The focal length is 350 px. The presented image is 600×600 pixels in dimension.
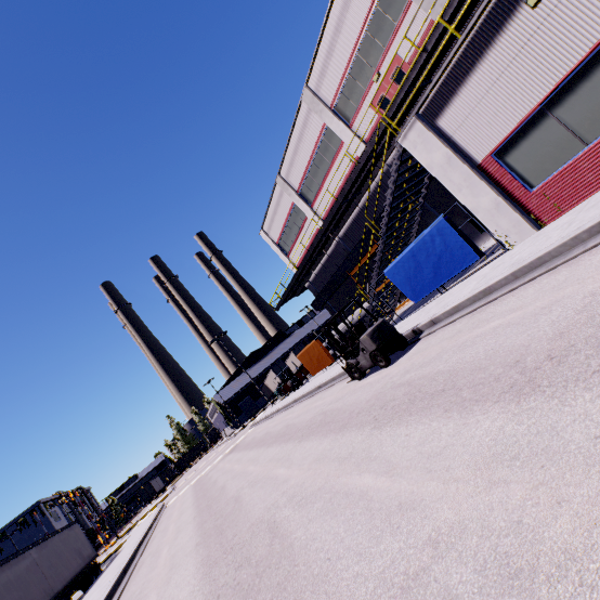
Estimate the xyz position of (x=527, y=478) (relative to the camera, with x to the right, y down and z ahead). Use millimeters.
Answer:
(1702, 1335, 2650)

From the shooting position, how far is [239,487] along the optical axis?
37.4ft

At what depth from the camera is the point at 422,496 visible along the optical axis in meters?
3.43

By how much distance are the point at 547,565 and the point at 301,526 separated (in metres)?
3.70

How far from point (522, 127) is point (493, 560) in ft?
33.6

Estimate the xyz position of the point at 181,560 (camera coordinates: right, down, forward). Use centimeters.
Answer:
(-300, 658, 865)

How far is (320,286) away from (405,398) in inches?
1120

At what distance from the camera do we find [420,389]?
6.33 meters

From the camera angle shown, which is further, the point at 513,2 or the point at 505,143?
the point at 505,143

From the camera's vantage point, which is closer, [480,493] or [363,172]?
[480,493]

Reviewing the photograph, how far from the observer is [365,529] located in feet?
12.1

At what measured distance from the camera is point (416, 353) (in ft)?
29.9

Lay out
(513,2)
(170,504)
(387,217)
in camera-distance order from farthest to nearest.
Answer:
(170,504)
(387,217)
(513,2)

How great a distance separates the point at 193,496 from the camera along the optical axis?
2070 centimetres

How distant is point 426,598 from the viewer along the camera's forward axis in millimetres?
2380

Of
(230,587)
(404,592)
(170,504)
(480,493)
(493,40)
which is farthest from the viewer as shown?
(170,504)

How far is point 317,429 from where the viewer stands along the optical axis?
33.3 feet

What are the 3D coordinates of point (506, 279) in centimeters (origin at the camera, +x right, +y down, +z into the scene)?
(458, -44, 786)

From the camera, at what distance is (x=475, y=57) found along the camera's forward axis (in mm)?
8950

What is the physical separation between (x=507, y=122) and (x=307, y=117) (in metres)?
17.9

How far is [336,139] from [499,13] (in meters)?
16.3

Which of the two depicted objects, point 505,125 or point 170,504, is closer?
point 505,125

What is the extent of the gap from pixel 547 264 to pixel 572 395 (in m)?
4.79
